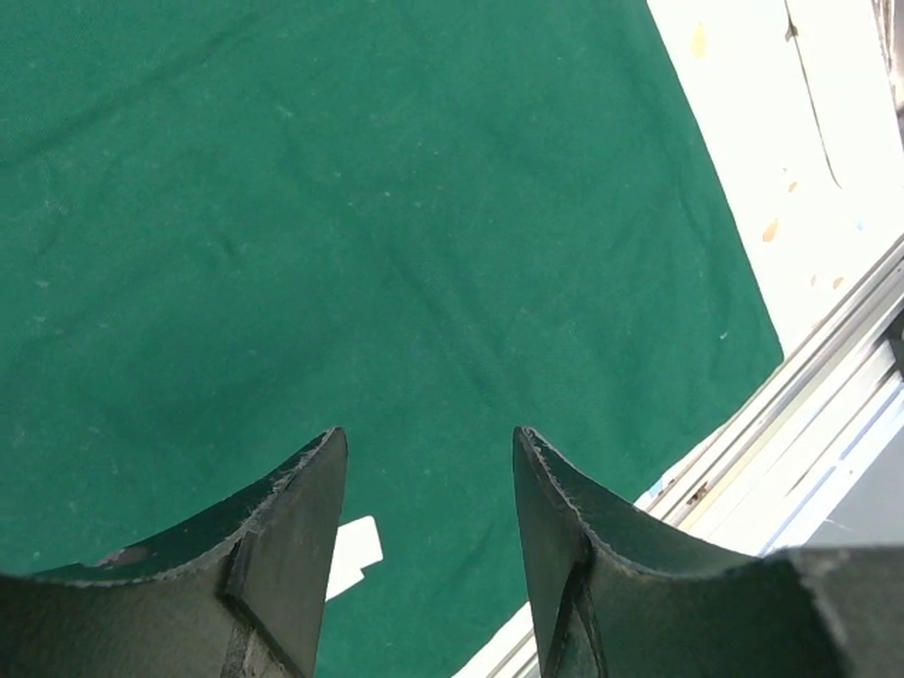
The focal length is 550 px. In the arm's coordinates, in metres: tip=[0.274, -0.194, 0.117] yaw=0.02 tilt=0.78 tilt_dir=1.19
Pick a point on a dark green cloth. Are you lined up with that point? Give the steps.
Dark green cloth: at (428, 226)
Going straight down, the gripper lands at: (355, 369)
Error right in the picture ≈ 0.034 m
Error up in the picture ≈ 0.063 m
Picture right, in the arm's axes = (cos(yaw), sin(yaw)) = (cos(0.02), sin(0.02)) = (1.000, 0.020)
Picture up, in the arm's axes = (-sin(yaw), cos(yaw)) = (-0.020, 1.000)
Move = error right × picture right + error up × picture up = 0.034 × (1.000, 0.020) + 0.063 × (-0.020, 1.000) = (0.033, 0.064) m
Goal = tip + move = (0.274, -0.194) + (0.033, 0.064) = (0.307, -0.130) m
Length of the move = √(0.033² + 0.064²) = 0.072 m
Lined up (within 0.02 m)? 0.072 ≥ 0.02, so no
